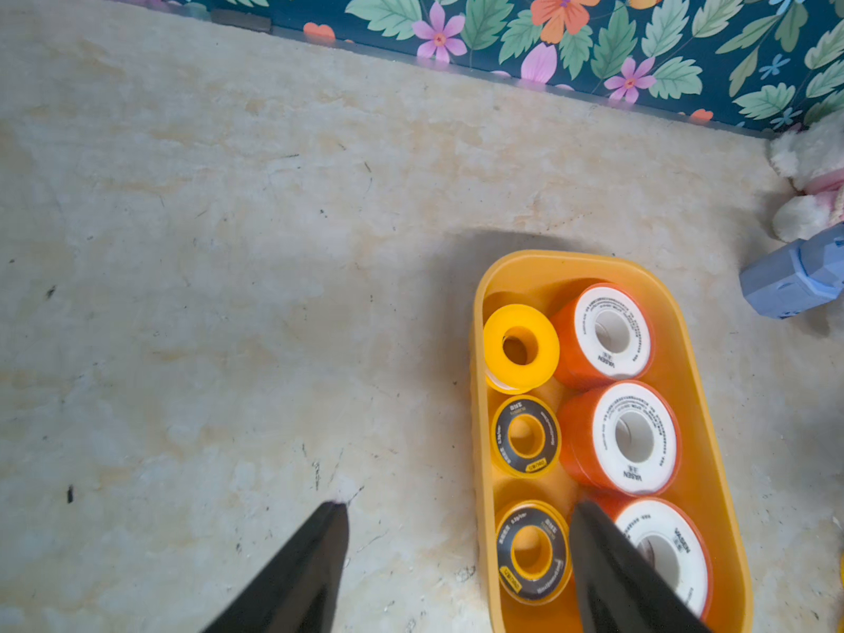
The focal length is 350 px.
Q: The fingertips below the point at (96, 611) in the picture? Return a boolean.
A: false
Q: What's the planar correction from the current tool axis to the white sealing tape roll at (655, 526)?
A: right 11.9 centimetres, down 12.2 centimetres
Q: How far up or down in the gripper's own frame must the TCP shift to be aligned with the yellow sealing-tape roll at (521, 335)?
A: down 4.5 centimetres
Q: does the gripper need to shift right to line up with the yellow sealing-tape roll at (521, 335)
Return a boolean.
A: true
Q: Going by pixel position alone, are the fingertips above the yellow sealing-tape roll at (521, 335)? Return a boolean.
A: false
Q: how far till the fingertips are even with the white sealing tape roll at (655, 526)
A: 8.0 centimetres
